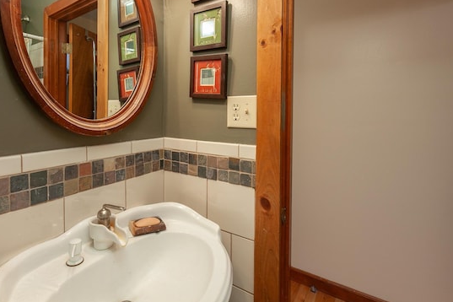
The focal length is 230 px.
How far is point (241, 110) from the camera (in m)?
0.814
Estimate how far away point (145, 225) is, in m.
0.794
